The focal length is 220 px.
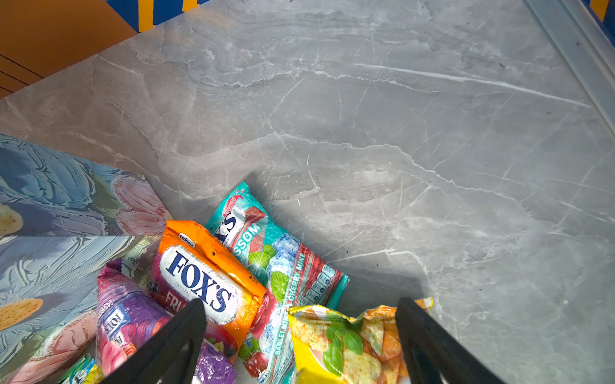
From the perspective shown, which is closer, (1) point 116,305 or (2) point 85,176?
(1) point 116,305

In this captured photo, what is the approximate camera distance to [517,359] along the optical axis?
18.1 cm

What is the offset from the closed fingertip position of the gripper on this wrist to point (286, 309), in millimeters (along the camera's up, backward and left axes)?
(-52, -100, 13)

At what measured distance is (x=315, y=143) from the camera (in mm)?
258

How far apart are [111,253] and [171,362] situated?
176 mm

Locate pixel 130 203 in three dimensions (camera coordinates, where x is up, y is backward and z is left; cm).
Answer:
(-1.7, -23.9, 18.9)

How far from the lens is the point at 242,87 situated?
0.297 m

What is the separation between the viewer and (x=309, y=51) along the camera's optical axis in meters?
0.286

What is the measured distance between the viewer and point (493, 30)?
0.789 ft

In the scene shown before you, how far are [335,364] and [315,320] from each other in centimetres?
2.9

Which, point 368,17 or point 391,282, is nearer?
point 391,282

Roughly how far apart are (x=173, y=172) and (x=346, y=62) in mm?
264

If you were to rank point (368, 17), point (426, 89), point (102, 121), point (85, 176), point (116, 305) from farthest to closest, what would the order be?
point (102, 121) → point (368, 17) → point (426, 89) → point (85, 176) → point (116, 305)

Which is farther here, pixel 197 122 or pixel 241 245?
pixel 197 122

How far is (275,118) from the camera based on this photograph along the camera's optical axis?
276mm

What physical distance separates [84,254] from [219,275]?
0.346 ft

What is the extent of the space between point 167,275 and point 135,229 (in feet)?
0.173

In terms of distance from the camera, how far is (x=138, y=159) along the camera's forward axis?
31.0cm

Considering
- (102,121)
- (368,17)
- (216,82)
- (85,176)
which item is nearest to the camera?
(85,176)

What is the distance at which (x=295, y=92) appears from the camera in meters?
0.277

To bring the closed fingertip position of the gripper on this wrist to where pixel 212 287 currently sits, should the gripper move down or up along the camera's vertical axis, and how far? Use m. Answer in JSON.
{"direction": "down", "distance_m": 0.036}

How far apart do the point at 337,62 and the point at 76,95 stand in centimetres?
43.7

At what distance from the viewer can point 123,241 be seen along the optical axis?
0.646 ft

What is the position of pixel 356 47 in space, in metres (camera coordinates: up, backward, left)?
(0.165, -0.272, -0.071)

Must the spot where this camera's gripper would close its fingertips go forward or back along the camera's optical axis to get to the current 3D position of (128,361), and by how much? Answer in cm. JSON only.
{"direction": "back", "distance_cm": 3.3}

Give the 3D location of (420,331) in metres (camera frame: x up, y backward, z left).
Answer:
(-0.048, -0.078, -0.043)

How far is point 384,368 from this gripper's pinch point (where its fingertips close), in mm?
111
